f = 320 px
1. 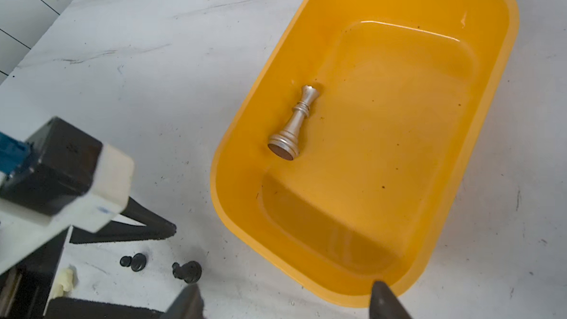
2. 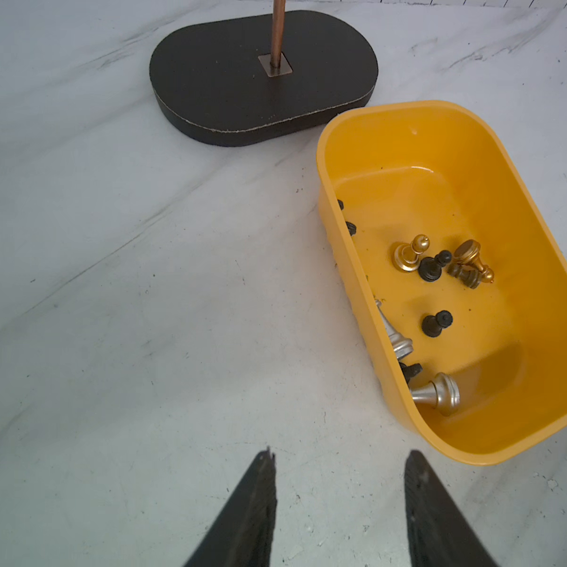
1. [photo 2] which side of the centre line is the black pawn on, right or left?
right
